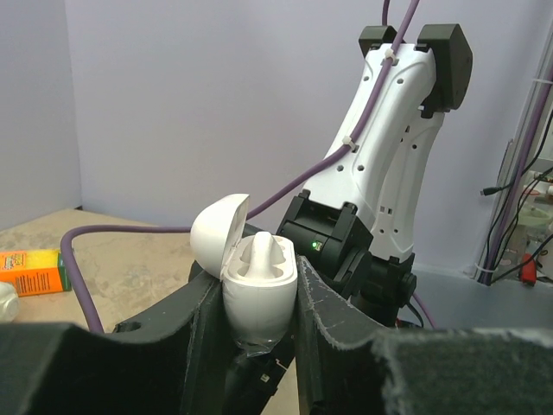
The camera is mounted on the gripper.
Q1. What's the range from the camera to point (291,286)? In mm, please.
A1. About 104 mm

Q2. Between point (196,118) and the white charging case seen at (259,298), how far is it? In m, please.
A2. About 0.760 m

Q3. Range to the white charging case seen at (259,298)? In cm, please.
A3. About 9.9 cm

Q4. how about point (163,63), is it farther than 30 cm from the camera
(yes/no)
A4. Yes

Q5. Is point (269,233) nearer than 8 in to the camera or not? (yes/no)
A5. Yes

